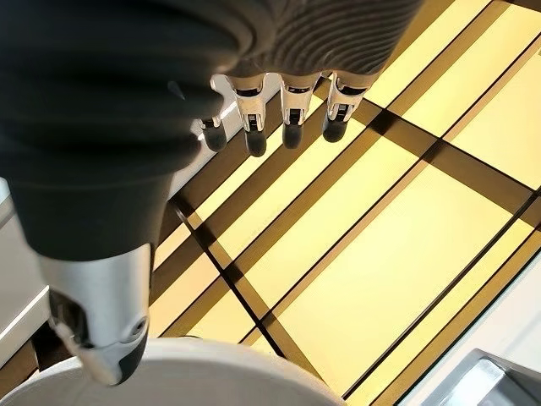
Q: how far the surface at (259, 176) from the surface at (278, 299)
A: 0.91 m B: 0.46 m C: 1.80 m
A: B
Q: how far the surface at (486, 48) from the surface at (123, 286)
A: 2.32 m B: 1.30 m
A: B
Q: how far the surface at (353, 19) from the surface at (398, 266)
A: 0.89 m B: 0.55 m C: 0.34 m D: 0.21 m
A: A
